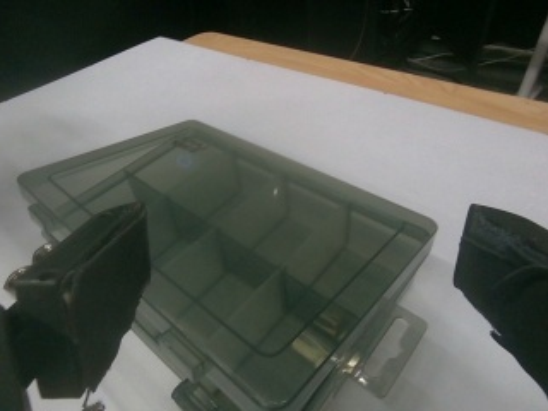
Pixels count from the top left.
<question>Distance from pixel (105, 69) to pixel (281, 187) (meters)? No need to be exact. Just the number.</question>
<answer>0.41</answer>
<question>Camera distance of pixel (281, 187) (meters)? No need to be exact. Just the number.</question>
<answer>0.25</answer>
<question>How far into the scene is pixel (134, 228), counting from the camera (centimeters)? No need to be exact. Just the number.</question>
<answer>8</answer>
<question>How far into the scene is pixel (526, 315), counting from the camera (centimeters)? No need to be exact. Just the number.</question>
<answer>7</answer>
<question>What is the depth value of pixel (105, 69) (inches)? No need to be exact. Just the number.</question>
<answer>20</answer>
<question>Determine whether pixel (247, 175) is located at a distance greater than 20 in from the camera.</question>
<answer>no</answer>
